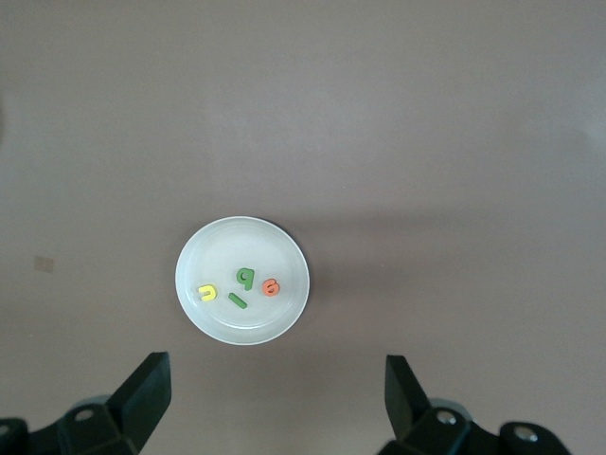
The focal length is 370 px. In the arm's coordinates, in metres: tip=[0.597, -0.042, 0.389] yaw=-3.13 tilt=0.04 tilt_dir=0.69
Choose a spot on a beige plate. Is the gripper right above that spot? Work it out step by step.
Beige plate: pixel (240, 328)
Spot straight below the gripper: (303, 232)
Offset right in the image ~ -0.100 m
Offset up in the image ~ -0.149 m
Image right, in the arm's axes = (cos(yaw), sin(yaw)) = (cos(-3.13), sin(-3.13)) = (-1.000, -0.012)
Image up, in the arm's axes = (-sin(yaw), cos(yaw)) = (0.012, -1.000)
Move = offset right * image right + offset up * image up = -0.100 * (-1.000, -0.012) + (-0.149) * (0.012, -1.000) = (0.098, 0.150) m
Goal = tip + move = (0.597, -0.042) + (0.098, 0.150) = (0.695, 0.108) m
Distance to move = sqrt(0.098**2 + 0.150**2) = 0.179 m
Lined up (within 0.02 m)? 0.179 >= 0.02, so no
